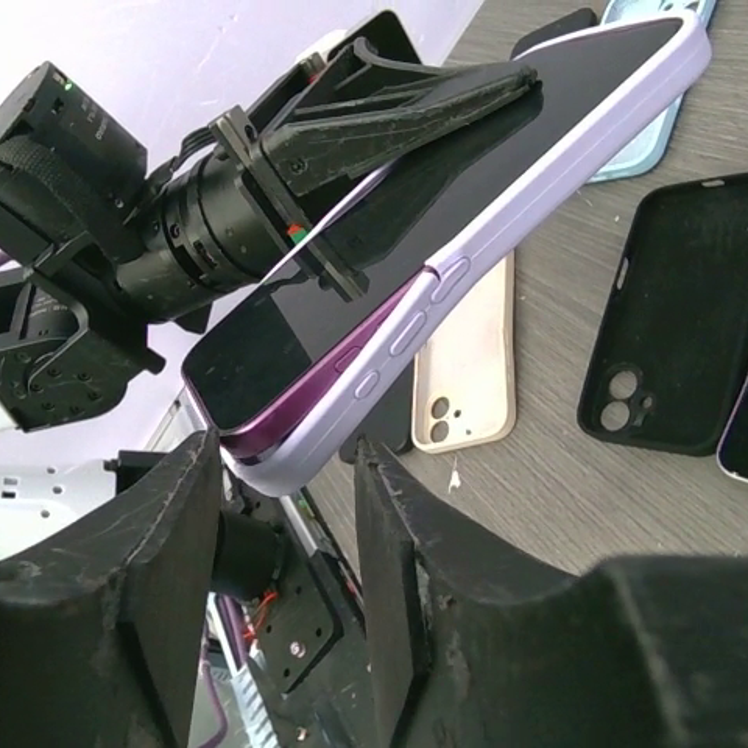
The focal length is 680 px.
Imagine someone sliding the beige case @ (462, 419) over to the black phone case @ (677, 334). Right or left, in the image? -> right
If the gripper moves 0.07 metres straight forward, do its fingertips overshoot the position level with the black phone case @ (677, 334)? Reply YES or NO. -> NO
